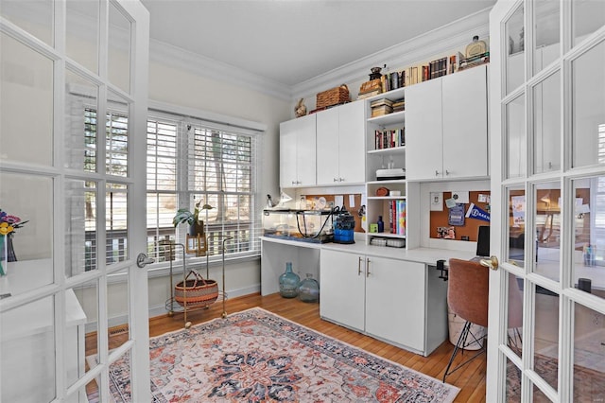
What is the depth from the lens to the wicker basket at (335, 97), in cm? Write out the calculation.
Edges: (315, 101), (349, 92)
Physical span across the line of sight ≈ 38.7 cm
Span in the image = √((349 − 315)² + (101 − 92)²) = 35 px
Focal length ≈ 310 px
Distance = focal length × physical span ÷ span in the image = 310 × 38.7 ÷ 35 = 342.8 cm
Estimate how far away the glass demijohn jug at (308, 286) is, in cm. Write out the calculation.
Edges: (308, 273), (308, 302)
Physical span across the line of sight ≈ 33.8 cm
Span in the image = 302 − 273 = 29 px
Distance = focal length × physical span ÷ span in the image = 310 × 33.8 ÷ 29 = 361.3 cm
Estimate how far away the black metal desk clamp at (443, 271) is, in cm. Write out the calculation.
Edges: (440, 259), (444, 281)
Physical span across the line of sight ≈ 15.4 cm
Span in the image = √((444 − 440)² + (281 − 259)²) = 22 px
Distance = focal length × physical span ÷ span in the image = 310 × 15.4 ÷ 22 = 217.0 cm
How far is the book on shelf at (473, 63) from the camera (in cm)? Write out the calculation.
Edges: (459, 66), (489, 57)
Physical span across the line of sight ≈ 24.5 cm
Span in the image = √((489 − 459)² + (66 − 57)²) = 31 px
Distance = focal length × physical span ÷ span in the image = 310 × 24.5 ÷ 31 = 245.0 cm
